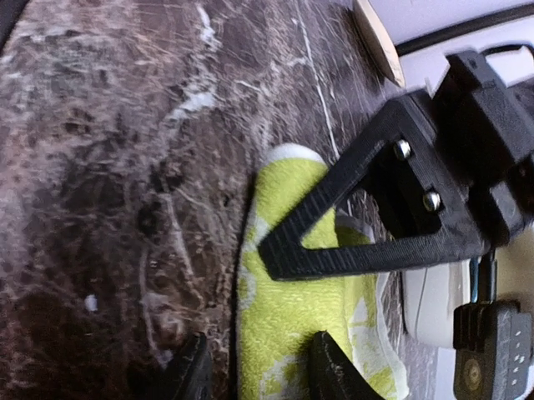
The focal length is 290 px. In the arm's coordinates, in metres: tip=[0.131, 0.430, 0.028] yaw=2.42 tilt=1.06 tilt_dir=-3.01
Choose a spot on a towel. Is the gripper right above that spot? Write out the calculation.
Towel: pixel (280, 314)
Spot straight below the gripper: (260, 345)
Offset right in the image ≈ 0.001 m
Offset up in the image ≈ 0.012 m
Image right, in the arm's axes = (cos(yaw), sin(yaw)) = (cos(2.42), sin(2.42)) = (-0.751, 0.661)
Image up, in the arm's axes = (-sin(yaw), cos(yaw)) = (-0.661, -0.751)
Move = offset right · image right + offset up · image up = 0.001 · (-0.751, 0.661) + 0.012 · (-0.661, -0.751) = (-0.009, -0.008) m
Target = tip + move = (0.131, 0.430) + (-0.009, -0.008) = (0.122, 0.422) m
Length of the move = √((-0.009)² + (-0.008)²) = 0.012 m
Lined up (within 0.02 m)? 0.012 < 0.02, so yes
